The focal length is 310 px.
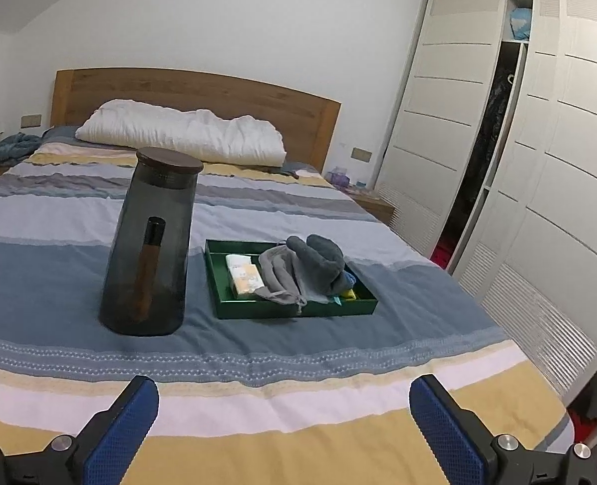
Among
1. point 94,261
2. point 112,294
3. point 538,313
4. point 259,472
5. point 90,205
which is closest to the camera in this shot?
point 259,472

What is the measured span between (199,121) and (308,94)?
2.593ft

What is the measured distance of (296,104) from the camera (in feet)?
6.31

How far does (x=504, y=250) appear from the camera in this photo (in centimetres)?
154.7

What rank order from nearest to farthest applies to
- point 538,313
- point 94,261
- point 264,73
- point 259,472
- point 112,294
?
point 259,472, point 112,294, point 94,261, point 538,313, point 264,73

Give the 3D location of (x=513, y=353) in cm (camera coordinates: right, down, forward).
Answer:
(62.7, 28.7, 68.9)

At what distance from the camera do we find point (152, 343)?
416mm

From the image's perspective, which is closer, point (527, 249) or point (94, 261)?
point (94, 261)

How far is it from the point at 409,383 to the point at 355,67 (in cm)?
211.7

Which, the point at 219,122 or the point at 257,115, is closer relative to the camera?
the point at 219,122

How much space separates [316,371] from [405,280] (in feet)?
1.64

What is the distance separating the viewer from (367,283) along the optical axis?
0.77 m

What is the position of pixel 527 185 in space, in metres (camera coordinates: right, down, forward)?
(1.323, -0.385, 1.415)

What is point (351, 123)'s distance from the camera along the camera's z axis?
2130mm

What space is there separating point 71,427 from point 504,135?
88.63 inches

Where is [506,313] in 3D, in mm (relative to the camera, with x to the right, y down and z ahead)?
(1225, 361, 1481)

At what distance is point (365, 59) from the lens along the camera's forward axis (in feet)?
6.35

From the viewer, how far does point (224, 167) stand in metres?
1.50

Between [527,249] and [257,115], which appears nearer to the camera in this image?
[527,249]

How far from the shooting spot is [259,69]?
179.5 cm

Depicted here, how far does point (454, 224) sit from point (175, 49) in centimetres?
215.4

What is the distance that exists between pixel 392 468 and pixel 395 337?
1.002ft

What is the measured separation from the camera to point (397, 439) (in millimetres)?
376
